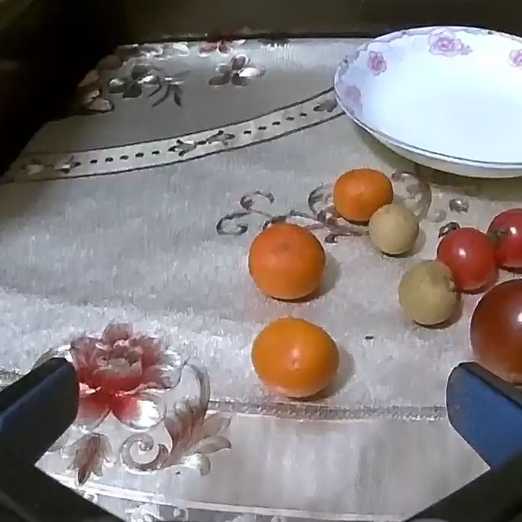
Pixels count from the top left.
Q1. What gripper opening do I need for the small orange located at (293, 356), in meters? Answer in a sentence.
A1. The small orange located at (293, 356) has a width of 0.033 m.

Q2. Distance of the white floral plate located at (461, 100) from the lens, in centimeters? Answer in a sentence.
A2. The white floral plate located at (461, 100) lies at roughly 36.5 cm from the camera.

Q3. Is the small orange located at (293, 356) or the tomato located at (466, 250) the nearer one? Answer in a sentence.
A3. In the depth comparison of the small orange located at (293, 356) and the tomato located at (466, 250), the closer one is the small orange.

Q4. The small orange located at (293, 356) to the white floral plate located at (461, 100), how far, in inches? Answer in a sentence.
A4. The distance of the small orange located at (293, 356) from the white floral plate located at (461, 100) is about 9.7 in.

